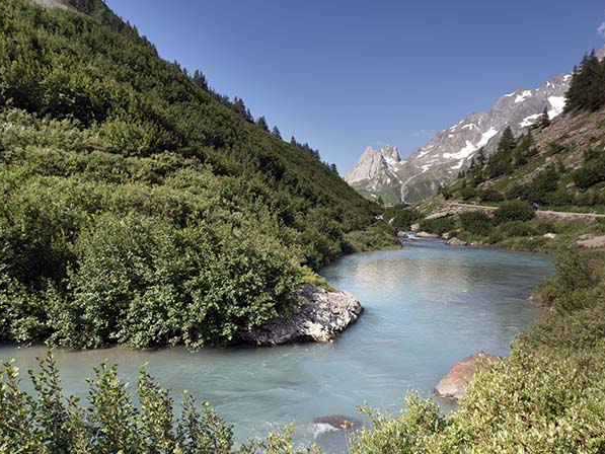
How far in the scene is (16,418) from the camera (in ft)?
15.9

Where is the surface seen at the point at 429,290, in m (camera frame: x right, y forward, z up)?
(10.18, 30.00, -5.10)

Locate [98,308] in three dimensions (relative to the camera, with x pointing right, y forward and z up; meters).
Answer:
(-8.10, 14.57, -3.24)

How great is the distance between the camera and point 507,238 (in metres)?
67.9

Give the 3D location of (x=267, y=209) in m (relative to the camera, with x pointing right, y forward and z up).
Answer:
(-3.86, 40.09, 1.92)

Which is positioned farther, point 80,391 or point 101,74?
point 101,74

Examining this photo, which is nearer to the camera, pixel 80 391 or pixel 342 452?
pixel 342 452

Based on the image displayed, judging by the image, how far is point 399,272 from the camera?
39.4 metres

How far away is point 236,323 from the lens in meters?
16.1

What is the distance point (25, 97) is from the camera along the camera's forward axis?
3342cm

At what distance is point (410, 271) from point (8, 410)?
38.6 metres

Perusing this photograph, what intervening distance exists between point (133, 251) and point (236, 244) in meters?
4.41

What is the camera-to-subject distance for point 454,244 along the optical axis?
242ft

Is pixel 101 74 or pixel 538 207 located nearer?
pixel 101 74

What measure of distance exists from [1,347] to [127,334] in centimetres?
455

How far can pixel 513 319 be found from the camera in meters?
21.4

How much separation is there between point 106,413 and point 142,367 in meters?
0.77

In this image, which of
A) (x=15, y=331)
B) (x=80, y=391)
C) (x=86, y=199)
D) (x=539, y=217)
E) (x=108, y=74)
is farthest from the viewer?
(x=539, y=217)

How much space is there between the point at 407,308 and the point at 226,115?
5987 cm

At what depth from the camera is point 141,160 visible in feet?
107

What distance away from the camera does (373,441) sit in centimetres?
614

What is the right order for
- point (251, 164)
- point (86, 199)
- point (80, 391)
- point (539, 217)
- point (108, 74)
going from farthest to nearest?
point (539, 217) → point (251, 164) → point (108, 74) → point (86, 199) → point (80, 391)

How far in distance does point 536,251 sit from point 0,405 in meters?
65.8
